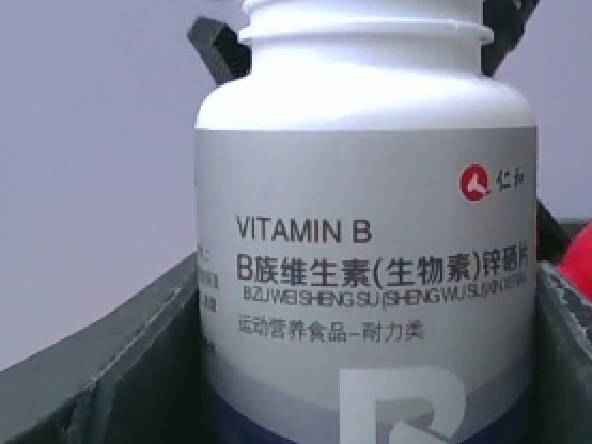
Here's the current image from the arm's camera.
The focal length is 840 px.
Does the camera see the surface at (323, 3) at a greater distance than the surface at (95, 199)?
no

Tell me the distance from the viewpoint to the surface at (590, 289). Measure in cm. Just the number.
56.8

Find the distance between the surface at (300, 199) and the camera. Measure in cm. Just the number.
10.3

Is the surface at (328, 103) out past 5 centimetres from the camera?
yes

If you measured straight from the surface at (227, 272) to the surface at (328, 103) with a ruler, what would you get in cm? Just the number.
2.6

